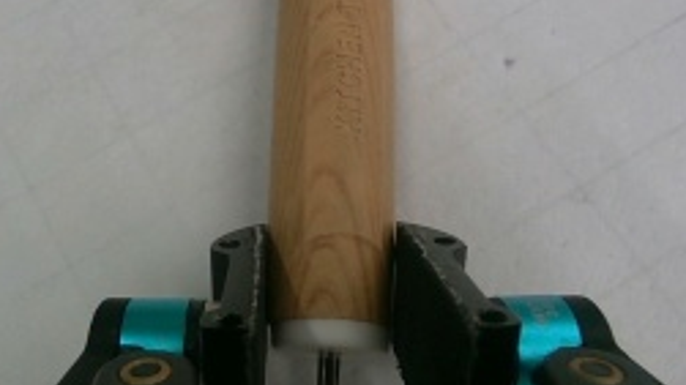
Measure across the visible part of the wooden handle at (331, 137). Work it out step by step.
Actual span ~ 1.9 cm
Edges: (274, 137), (392, 137)
Span in the image = 392 - 274 = 118 px
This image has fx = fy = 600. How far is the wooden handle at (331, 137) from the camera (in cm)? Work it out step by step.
Depth = focal length * actual span / span in the image = 600 * 1.9 / 118 = 9.7 cm
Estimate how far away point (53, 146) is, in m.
0.128
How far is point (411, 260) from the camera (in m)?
0.086
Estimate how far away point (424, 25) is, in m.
0.130
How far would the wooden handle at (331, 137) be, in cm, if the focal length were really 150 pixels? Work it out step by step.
Depth = focal length * actual span / span in the image = 150 * 1.9 / 118 = 2.4 cm
